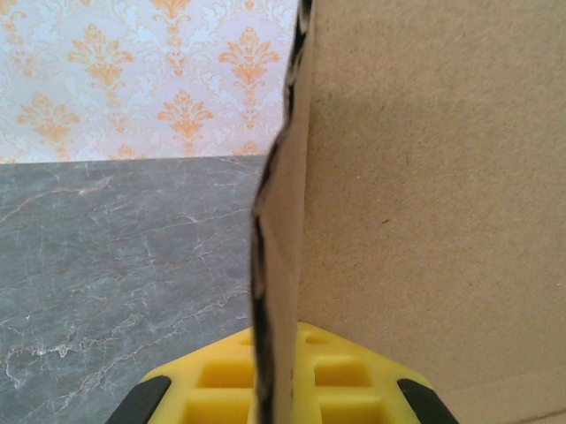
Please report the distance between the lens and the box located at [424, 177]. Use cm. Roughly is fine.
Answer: 9 cm
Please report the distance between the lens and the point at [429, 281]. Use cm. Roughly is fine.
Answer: 11 cm
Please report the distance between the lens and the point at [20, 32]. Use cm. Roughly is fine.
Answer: 31 cm
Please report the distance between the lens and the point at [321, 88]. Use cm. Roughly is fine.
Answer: 8 cm
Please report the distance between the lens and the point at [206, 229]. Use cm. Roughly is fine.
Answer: 30 cm
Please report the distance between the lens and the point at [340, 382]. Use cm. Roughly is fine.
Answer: 7 cm
